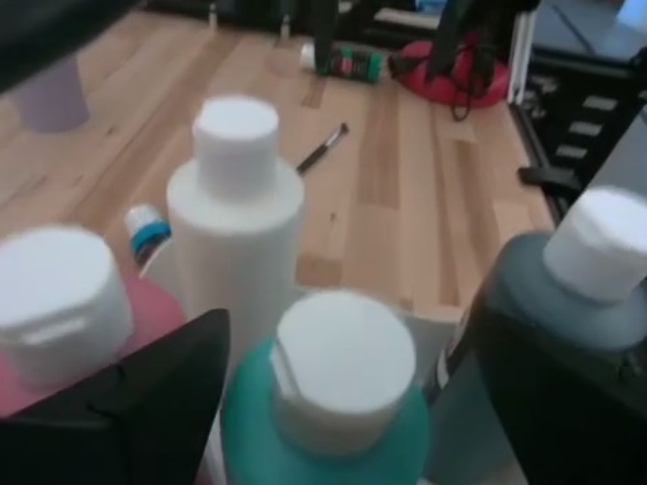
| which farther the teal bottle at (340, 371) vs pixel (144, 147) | Pixel (144, 147) |
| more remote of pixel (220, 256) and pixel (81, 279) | Pixel (220, 256) |
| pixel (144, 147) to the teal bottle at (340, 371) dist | 15.1 inches |
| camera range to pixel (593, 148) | 27.5 inches |
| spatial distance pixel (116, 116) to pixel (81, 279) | 16.0 inches |
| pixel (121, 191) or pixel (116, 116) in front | Pixel (121, 191) |
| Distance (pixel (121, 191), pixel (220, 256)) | 9.9 inches |
